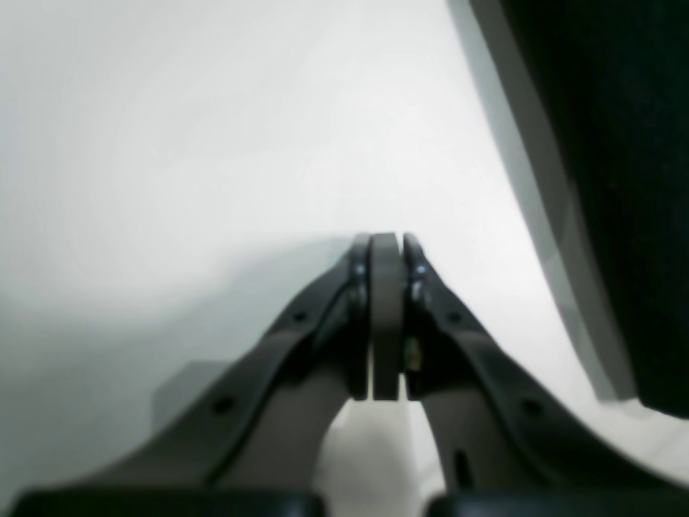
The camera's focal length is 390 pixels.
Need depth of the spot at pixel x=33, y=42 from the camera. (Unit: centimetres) The depth is 12.1 cm.
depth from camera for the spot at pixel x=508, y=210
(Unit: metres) The spot at pixel x=508, y=210 sits about 0.130 m away.
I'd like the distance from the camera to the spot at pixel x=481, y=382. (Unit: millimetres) Depth: 66 mm.
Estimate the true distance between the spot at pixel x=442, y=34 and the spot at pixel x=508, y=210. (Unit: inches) Best guess: 2.5 in.
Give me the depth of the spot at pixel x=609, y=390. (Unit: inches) Its depth is about 5.4 in.
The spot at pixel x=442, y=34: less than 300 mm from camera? yes
